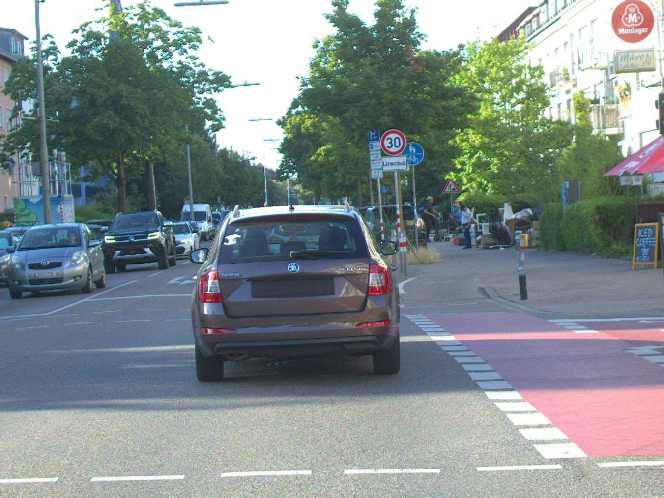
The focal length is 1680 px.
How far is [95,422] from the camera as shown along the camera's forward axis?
11.8 metres

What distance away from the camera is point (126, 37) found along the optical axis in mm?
68710

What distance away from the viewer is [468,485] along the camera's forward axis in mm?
8836

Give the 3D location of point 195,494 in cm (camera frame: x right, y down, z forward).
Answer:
(-72, 128, 882)

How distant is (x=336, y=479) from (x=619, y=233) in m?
28.6

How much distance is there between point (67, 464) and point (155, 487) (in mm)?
1083

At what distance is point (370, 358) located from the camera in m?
13.2

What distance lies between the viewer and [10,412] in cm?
1266

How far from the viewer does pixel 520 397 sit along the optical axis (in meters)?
12.6

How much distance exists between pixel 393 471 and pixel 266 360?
3630mm

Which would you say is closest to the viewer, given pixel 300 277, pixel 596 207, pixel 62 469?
pixel 62 469

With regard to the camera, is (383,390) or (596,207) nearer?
(383,390)

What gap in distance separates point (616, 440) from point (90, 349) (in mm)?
9099

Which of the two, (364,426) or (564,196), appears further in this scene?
(564,196)

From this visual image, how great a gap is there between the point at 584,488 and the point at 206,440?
2.94 metres

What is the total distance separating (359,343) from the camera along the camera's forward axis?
13.0 m

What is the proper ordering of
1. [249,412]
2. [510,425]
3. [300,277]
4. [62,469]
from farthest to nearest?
[300,277] > [249,412] > [510,425] > [62,469]

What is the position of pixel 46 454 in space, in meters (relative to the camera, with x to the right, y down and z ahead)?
(-1.74, 1.24, 10.27)

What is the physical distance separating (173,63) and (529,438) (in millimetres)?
65880

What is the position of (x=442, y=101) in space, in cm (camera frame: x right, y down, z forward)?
(290, -385, 4412)

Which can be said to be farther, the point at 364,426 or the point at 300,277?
the point at 300,277

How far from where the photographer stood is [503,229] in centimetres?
5310

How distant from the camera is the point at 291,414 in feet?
39.2
